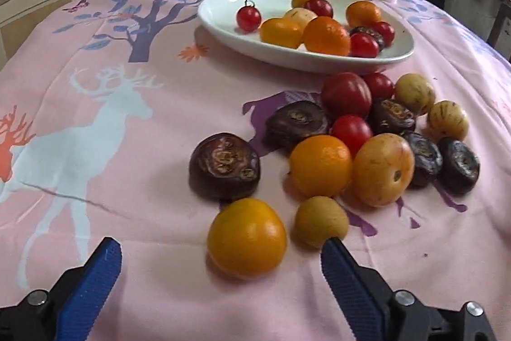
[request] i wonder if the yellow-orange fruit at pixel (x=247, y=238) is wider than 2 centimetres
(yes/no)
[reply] yes
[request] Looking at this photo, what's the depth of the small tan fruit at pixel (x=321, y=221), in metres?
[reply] Looks like 0.129 metres.
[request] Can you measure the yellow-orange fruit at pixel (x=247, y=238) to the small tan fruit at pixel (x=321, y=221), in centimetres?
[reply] 4.1 centimetres or so.
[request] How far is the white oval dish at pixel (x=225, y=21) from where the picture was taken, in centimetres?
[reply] The depth is 29.6 centimetres.
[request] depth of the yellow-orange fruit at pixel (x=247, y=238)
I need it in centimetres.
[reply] Estimated at 11.6 centimetres.
